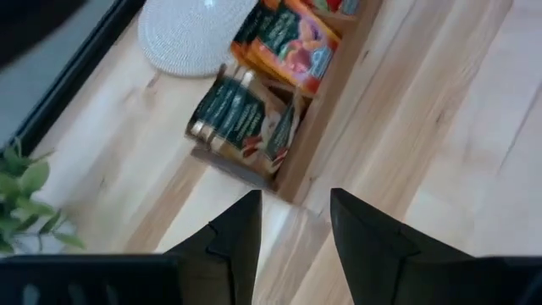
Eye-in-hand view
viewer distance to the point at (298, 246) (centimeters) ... 22.8
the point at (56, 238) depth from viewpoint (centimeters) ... 24.2
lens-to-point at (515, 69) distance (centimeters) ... 22.7
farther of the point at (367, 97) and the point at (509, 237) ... point at (367, 97)
